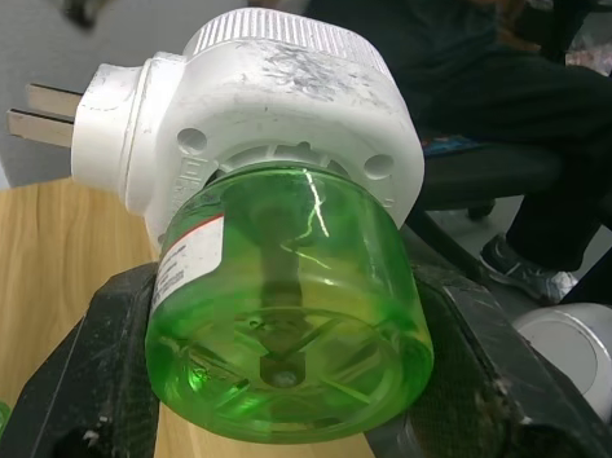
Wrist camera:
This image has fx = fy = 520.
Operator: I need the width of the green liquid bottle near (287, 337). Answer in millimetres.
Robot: 38 millimetres
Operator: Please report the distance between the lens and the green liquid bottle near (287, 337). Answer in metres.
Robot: 0.067 metres
